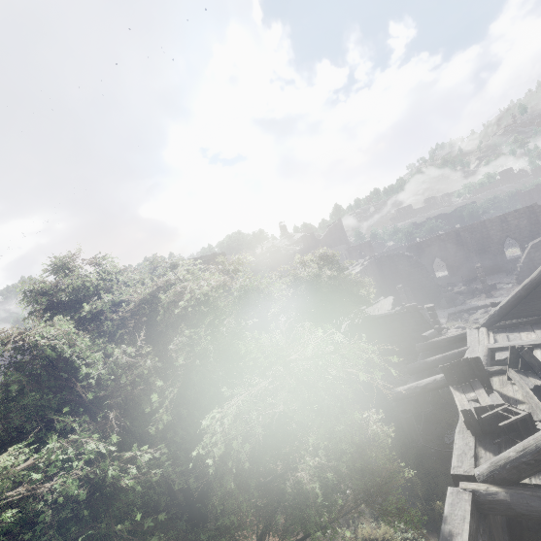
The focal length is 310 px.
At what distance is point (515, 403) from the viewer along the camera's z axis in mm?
7300

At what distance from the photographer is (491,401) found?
23.3ft

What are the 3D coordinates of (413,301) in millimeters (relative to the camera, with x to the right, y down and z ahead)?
(15588, 3470, 33642)

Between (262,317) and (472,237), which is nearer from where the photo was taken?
(262,317)

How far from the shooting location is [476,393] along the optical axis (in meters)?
7.71

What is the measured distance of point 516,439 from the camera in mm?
5974

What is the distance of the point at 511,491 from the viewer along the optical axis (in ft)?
16.2

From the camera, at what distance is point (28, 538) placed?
251 centimetres

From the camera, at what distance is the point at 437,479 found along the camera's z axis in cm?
926

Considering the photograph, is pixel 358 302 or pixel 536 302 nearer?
pixel 536 302

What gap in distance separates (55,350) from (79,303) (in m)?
3.35

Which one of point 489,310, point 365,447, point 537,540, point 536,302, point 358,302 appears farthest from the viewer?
point 489,310

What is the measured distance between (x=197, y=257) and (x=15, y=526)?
62.5 ft

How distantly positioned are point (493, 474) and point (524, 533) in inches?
174

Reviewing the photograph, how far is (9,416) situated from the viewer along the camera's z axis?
3920mm

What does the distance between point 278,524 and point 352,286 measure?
1427 centimetres

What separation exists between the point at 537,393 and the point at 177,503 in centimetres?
841

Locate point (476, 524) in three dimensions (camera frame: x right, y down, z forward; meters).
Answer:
(3.35, 4.13, 4.94)

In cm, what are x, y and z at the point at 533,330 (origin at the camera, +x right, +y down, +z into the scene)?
(970, 224, 1131)

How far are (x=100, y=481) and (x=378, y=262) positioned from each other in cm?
3757

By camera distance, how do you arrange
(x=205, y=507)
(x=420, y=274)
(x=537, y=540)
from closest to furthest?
(x=205, y=507) < (x=537, y=540) < (x=420, y=274)

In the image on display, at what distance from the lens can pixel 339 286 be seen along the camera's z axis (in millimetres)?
17014

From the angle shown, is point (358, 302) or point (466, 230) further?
point (466, 230)
